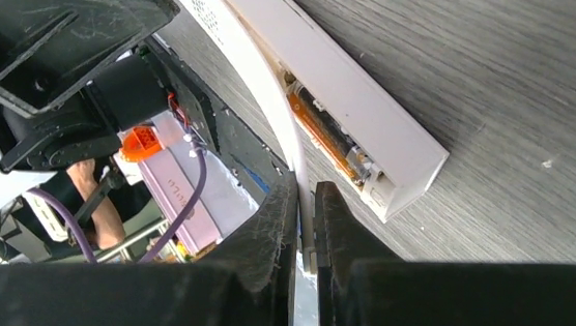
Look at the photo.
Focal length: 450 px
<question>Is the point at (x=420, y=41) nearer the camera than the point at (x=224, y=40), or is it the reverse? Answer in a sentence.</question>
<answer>In the comparison between the point at (x=420, y=41) and the point at (x=224, y=40), the closer to the camera is the point at (x=420, y=41).</answer>
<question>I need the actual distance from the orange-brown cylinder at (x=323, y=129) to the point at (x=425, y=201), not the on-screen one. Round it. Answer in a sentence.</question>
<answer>The real-world distance between the orange-brown cylinder at (x=323, y=129) and the point at (x=425, y=201) is approximately 0.05 m.</answer>
